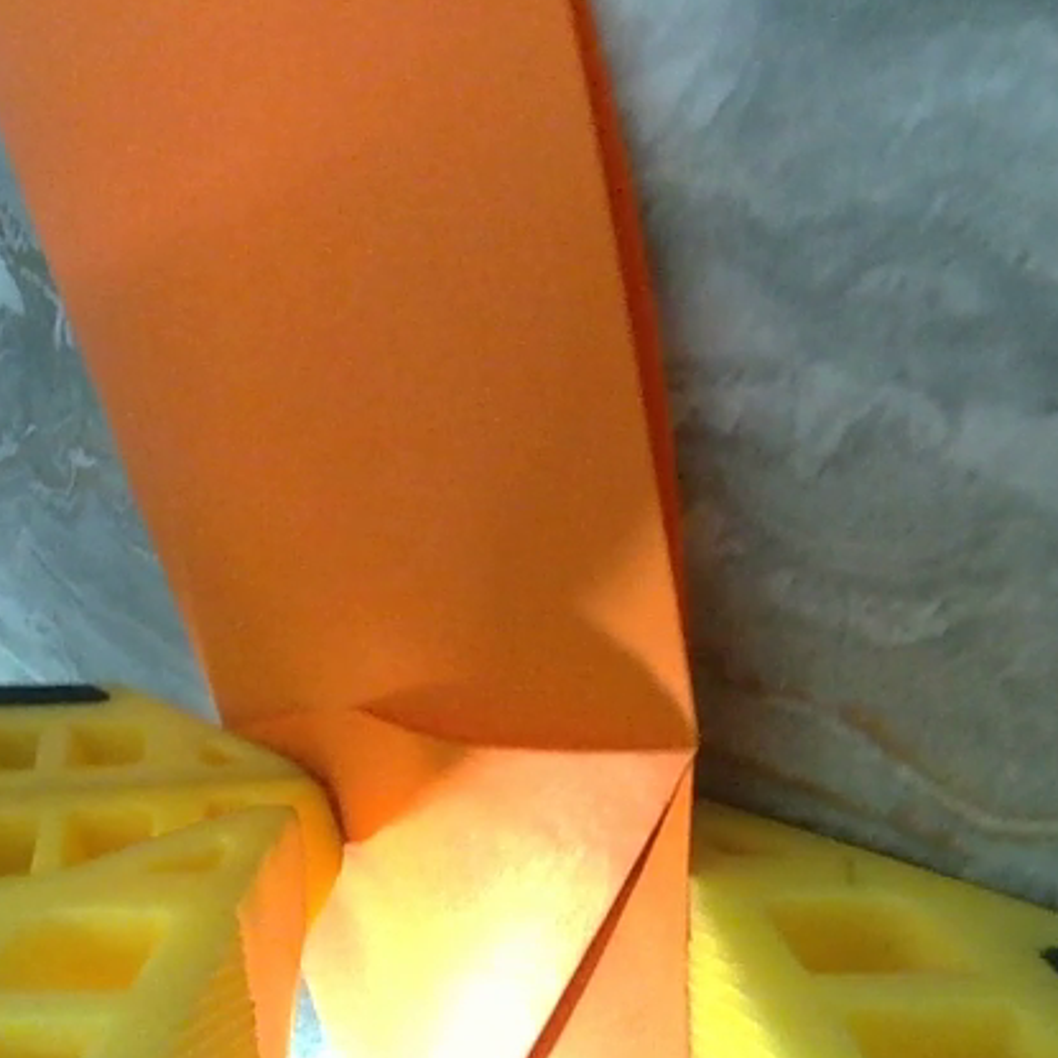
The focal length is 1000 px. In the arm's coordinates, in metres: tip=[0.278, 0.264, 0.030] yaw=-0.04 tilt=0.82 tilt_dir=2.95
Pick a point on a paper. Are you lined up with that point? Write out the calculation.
Paper: pixel (378, 365)
Where the gripper would land, going straight down: (553, 790)
Gap right in the picture ≈ -0.022 m
Gap up in the picture ≈ 0.041 m
Picture right, in the arm's axes = (cos(yaw), sin(yaw)) = (cos(-0.04), sin(-0.04)) = (0.999, -0.040)
Picture up, in the arm's axes = (-sin(yaw), cos(yaw)) = (0.040, 0.999)
Move = gap right × picture right + gap up × picture up = -0.022 × (0.999, -0.040) + 0.041 × (0.040, 0.999) = (-0.020, 0.042) m
Goal = tip + move = (0.278, 0.264) + (-0.020, 0.042) = (0.258, 0.306) m
Distance to move = √((-0.020)² + 0.042²) = 0.047 m
Lined up (within 0.02 m)? 0.047 ≥ 0.02, so no
